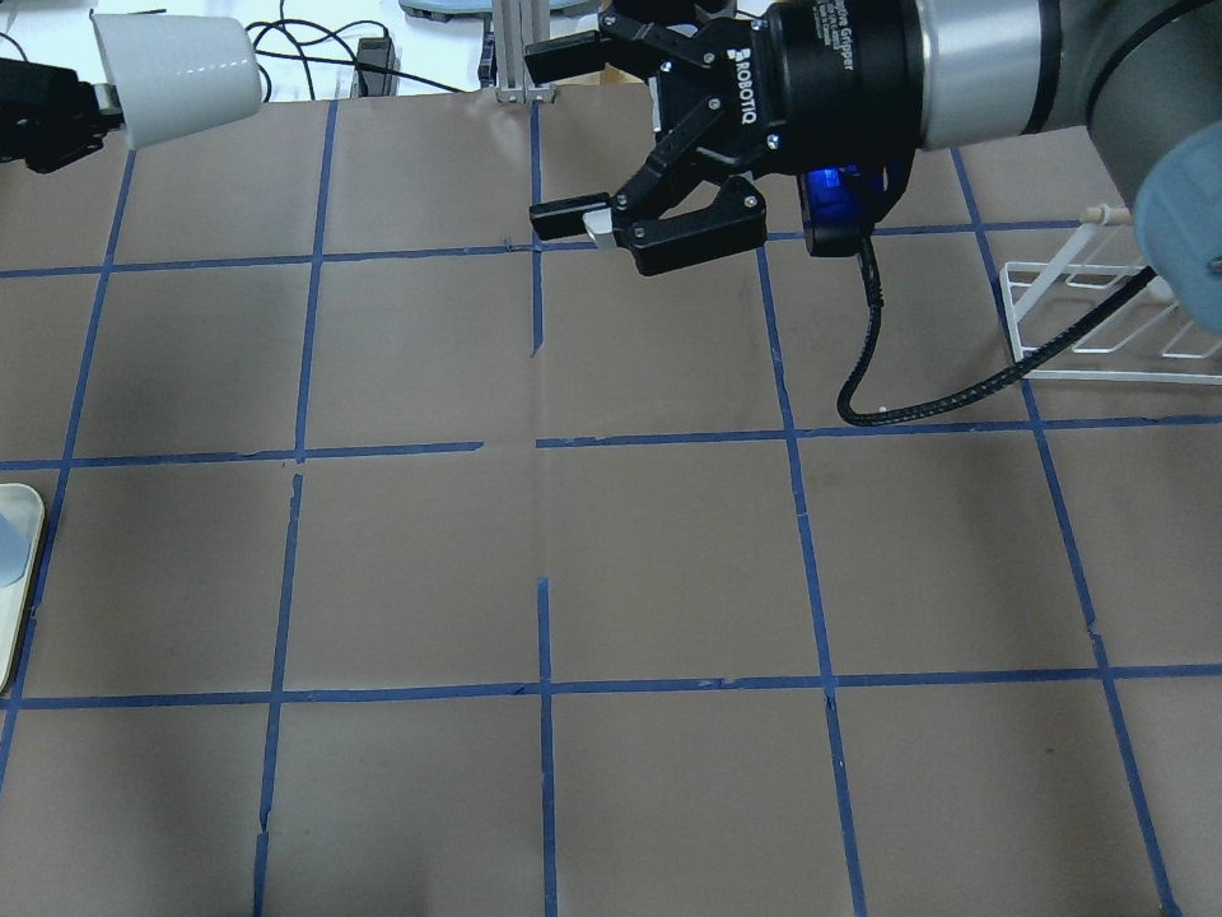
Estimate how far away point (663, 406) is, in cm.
89.6
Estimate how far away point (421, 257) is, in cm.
98.5
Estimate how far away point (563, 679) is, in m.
0.790
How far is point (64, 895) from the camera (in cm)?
73.9
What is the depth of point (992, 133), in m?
0.380
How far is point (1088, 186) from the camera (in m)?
0.978
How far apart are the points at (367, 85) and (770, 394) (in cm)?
67.0
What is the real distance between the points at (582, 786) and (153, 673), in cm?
39.7
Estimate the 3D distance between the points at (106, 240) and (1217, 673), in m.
1.190
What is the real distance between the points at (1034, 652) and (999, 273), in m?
0.399
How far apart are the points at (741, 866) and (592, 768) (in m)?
0.140
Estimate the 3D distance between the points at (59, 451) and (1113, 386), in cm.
105.4
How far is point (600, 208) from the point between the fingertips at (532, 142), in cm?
6.0
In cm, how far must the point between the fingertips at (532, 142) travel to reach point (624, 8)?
7.9
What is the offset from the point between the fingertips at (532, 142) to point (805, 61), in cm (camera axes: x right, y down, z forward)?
11.2, -1.0, -6.5
